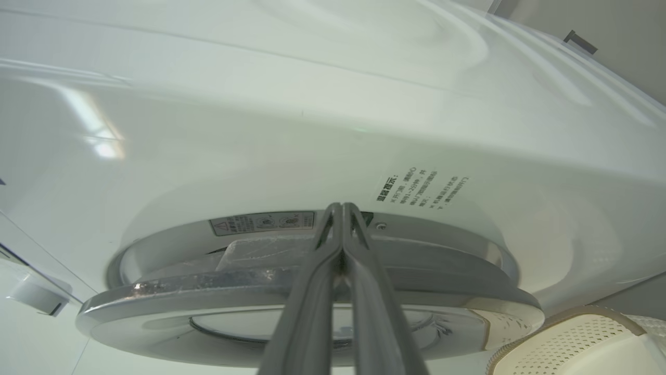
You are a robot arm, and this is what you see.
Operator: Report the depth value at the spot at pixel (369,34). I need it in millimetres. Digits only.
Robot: 147
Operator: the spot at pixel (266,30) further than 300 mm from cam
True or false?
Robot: false
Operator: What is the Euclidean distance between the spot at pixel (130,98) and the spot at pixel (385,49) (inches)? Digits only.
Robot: 4.8
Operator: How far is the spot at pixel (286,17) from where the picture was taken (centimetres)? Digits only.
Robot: 13.5
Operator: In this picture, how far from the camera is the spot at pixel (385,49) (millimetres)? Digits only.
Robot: 140
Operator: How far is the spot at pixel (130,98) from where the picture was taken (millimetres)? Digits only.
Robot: 89
